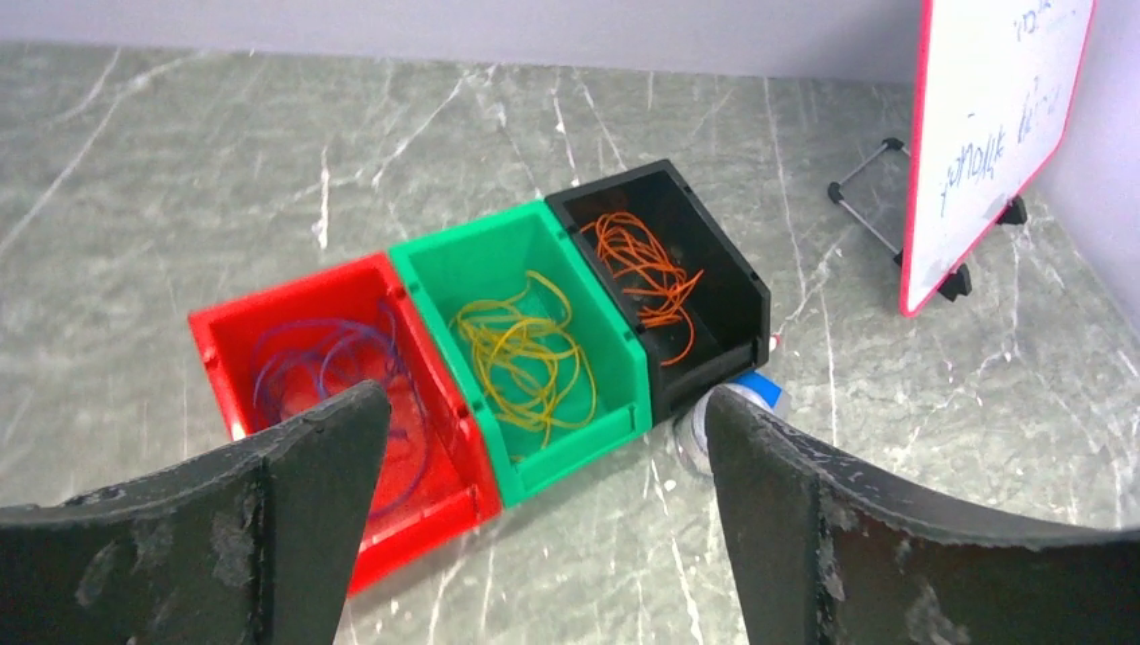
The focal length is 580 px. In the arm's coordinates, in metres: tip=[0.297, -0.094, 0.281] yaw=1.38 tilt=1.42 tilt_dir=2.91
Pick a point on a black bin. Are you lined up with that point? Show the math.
Black bin: pixel (647, 191)
Where the gripper would land if it went straight down: (460, 556)
Offset right in the image ≈ 0.120 m
Offset up in the image ≈ 0.281 m
Image right, in the arm's axes = (cos(yaw), sin(yaw)) = (cos(1.38), sin(1.38)) = (0.190, 0.982)
Image up, in the arm's axes = (-sin(yaw), cos(yaw)) = (-0.982, 0.190)
Move = offset right · image right + offset up · image up = 0.120 · (0.190, 0.982) + 0.281 · (-0.982, 0.190) = (-0.253, 0.171) m
Goal = tip + move = (0.297, -0.094) + (-0.253, 0.171) = (0.044, 0.077) m
Distance to move = √((-0.253)² + 0.171²) = 0.305 m
Lined up (within 0.02 m)? 0.305 ≥ 0.02, so no
